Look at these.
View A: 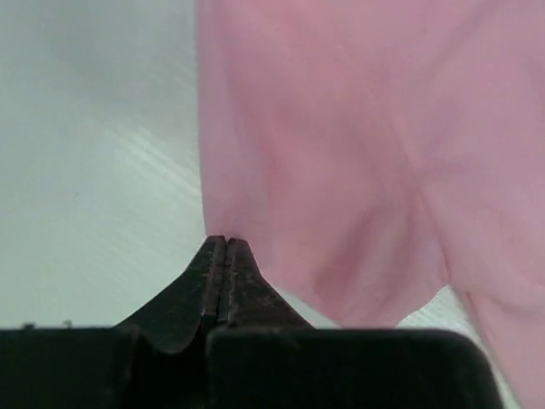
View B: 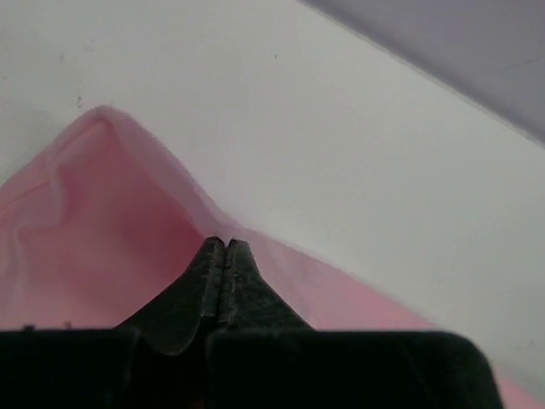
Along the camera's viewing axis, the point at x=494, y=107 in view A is 190mm out.
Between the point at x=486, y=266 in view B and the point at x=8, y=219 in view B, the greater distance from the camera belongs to the point at x=486, y=266 in view B.
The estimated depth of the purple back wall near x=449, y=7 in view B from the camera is 293mm.
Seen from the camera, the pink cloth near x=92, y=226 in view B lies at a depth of 262mm.
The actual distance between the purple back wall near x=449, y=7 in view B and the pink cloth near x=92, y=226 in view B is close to 263mm.
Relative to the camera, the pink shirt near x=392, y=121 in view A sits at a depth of 195mm.
